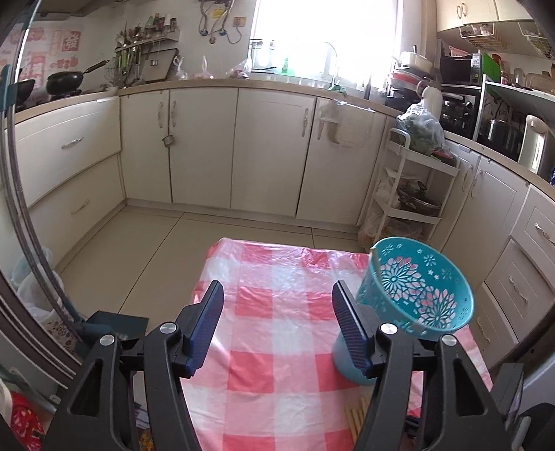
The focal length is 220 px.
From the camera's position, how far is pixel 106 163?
0.935 m

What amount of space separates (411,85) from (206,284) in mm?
1444

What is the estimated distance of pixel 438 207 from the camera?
35.25 inches

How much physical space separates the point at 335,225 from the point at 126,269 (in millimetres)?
1144

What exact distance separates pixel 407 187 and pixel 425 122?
0.381 metres

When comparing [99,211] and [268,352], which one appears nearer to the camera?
[268,352]

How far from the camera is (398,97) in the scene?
1.196 m

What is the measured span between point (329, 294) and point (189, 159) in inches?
40.55

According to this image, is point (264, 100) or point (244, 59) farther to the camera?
point (244, 59)

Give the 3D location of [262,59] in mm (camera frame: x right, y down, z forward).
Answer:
(-105, -1193, 1259)

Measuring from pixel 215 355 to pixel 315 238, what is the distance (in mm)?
1065

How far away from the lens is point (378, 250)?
221mm

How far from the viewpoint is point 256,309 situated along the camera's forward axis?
1.006 ft

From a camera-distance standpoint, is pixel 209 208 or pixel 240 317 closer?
pixel 240 317

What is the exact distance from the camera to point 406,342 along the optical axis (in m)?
0.064

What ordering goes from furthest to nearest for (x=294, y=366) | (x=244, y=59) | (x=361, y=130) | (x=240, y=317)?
(x=244, y=59)
(x=361, y=130)
(x=240, y=317)
(x=294, y=366)

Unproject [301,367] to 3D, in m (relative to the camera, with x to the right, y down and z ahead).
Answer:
(0.030, 0.179, 0.237)

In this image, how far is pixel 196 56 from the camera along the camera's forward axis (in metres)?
1.166

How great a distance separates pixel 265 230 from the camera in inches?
49.33

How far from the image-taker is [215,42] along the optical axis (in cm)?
112.4

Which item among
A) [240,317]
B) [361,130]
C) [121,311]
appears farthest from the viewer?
[361,130]

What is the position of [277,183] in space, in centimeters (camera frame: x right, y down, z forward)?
(-0.1, -21.9, 115.3)

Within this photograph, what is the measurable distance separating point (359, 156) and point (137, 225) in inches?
50.68
